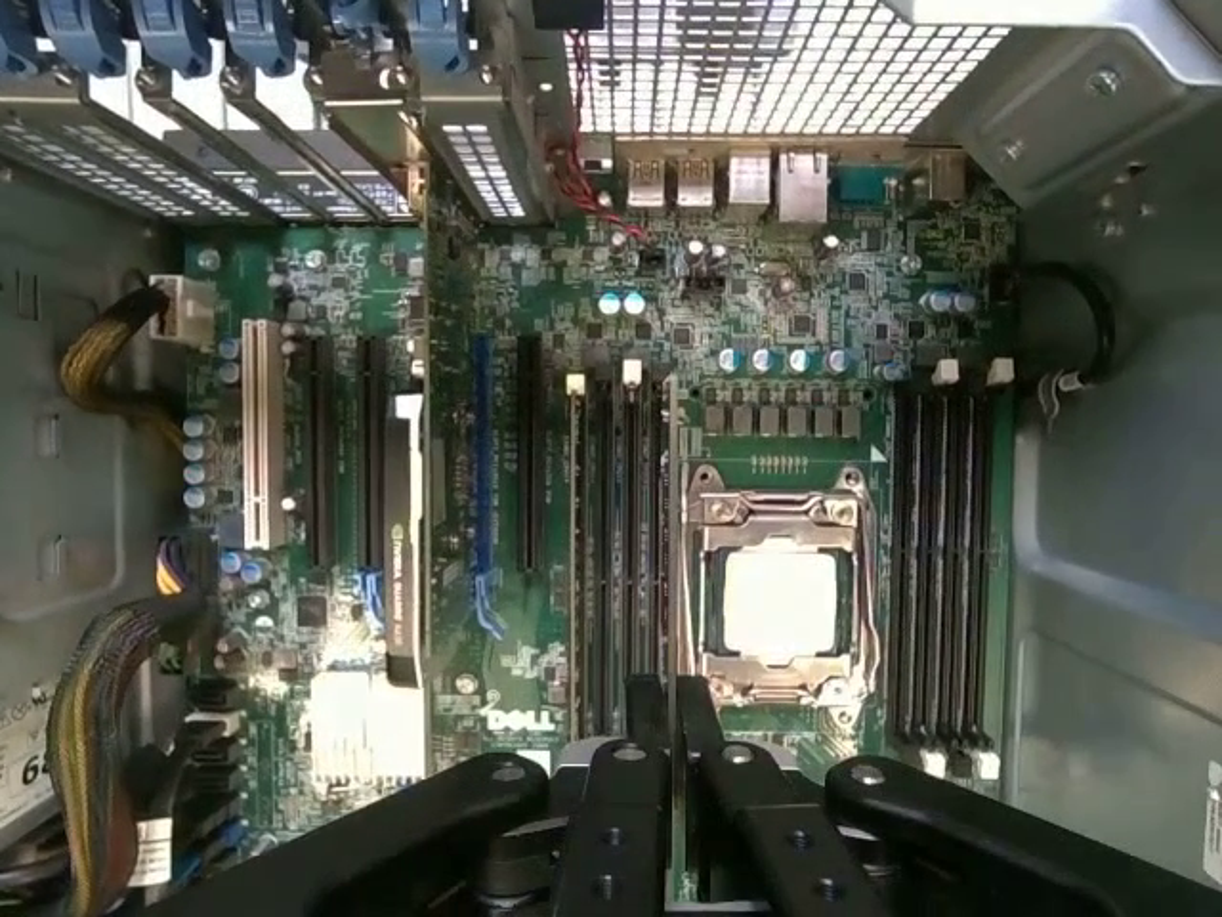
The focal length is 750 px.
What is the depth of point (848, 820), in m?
0.097
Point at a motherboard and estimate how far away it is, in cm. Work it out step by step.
Location: (506, 469)
Opposite edges: (193, 522), (1009, 476)
Size in pixels = √((1009 − 193)² + (522 − 476)²) = 817 px
Actual size ≈ 31.8 cm
Distance = focal length × actual size / size in pixels = 750 × 31.8 / 817 = 29.2 cm
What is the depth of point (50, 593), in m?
0.233
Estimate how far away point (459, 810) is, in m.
0.091
